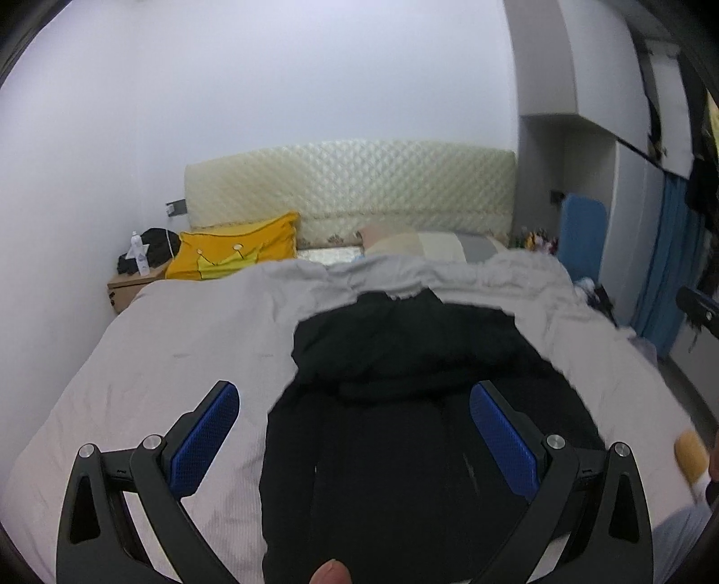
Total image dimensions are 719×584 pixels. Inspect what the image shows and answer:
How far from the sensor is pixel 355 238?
1.36 m

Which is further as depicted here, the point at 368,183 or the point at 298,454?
the point at 368,183

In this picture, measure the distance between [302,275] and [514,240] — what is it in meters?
1.27

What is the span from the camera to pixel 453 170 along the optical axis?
1216 millimetres

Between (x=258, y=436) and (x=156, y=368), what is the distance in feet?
1.25

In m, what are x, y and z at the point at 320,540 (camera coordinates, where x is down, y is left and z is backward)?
(0.310, 0.045, -0.262)

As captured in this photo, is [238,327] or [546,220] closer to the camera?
[238,327]

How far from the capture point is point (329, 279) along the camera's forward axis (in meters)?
0.87

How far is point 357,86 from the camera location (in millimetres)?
1072

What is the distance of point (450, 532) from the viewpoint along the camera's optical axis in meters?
0.25

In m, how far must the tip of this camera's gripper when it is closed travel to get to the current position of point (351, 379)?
0.35

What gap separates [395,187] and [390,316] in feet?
3.10

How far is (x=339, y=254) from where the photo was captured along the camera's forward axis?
128.2cm

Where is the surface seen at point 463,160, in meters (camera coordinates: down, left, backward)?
(-0.723, -0.547, -1.190)

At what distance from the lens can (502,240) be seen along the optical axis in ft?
4.59

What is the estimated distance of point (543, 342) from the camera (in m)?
0.62

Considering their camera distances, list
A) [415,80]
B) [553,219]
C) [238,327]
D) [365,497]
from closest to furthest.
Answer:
[365,497], [238,327], [415,80], [553,219]

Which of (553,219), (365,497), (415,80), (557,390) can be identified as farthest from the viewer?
(553,219)

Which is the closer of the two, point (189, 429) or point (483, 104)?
point (189, 429)

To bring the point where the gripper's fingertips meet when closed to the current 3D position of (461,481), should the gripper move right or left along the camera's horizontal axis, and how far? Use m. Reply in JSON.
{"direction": "right", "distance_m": 0.152}

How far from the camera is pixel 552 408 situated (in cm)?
40.1

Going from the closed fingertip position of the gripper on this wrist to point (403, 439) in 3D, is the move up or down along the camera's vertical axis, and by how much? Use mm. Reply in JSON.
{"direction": "down", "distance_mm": 177}

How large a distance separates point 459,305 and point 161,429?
674 millimetres

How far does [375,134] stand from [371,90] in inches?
9.74

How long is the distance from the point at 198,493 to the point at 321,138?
1.43 metres

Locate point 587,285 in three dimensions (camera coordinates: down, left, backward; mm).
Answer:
(-87, -1113, -980)

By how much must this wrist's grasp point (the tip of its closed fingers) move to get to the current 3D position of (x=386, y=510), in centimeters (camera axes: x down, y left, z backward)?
(24.1, -4.3, -16.2)
